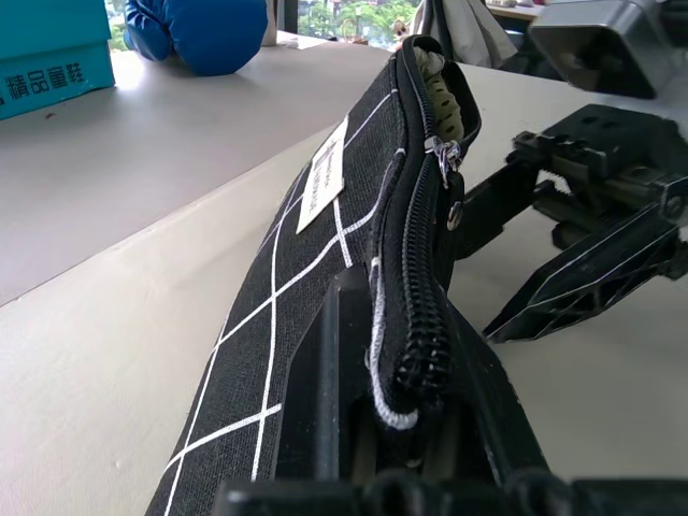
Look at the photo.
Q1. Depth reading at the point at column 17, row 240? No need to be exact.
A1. 232 mm

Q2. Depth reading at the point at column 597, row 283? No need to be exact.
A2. 140 mm

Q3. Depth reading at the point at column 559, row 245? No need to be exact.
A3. 198 mm

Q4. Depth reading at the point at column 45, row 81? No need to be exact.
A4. 383 mm

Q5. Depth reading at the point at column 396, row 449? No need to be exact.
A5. 63 mm

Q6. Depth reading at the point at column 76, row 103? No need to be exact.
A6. 413 mm

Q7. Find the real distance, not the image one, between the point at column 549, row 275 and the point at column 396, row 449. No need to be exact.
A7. 110 mm

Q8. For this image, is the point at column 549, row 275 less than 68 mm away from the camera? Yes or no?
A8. No

